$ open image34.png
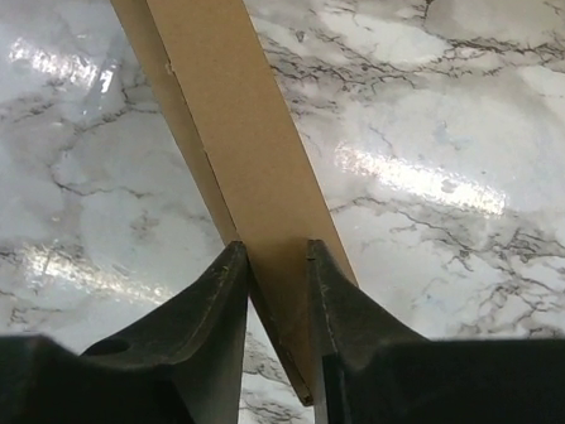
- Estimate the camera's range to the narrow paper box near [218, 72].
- About 5.7 in
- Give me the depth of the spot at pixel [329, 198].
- About 11.3 in
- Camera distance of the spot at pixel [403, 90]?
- About 11.2 in
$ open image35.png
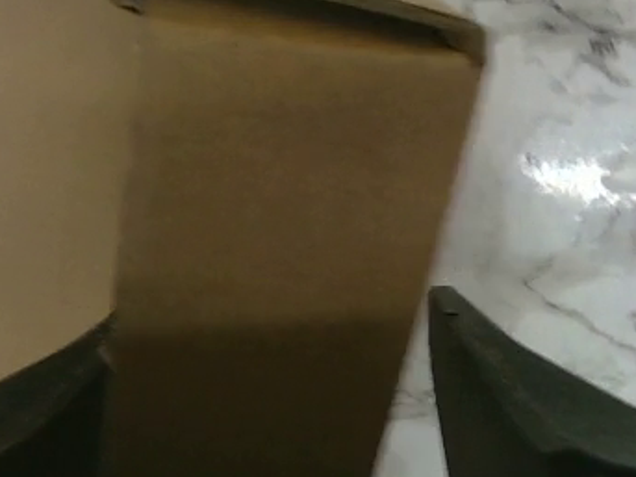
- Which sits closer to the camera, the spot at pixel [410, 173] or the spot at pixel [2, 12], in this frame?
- The spot at pixel [410, 173]
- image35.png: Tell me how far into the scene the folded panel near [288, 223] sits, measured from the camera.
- About 3.7 in
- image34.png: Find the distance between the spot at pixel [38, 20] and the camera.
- About 11.0 in
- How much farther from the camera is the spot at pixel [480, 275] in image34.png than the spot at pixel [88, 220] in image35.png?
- 3.4 in
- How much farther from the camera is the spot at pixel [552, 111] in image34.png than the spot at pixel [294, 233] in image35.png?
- 7.6 in
